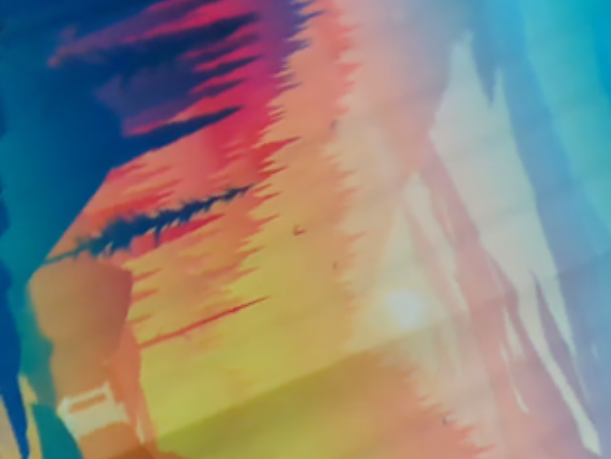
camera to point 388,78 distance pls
Around 47.8cm
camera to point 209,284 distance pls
Around 45.8cm
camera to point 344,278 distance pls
Around 46.4cm
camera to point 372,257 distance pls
Around 46.7cm
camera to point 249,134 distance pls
Around 46.7cm
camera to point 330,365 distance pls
Around 45.9cm
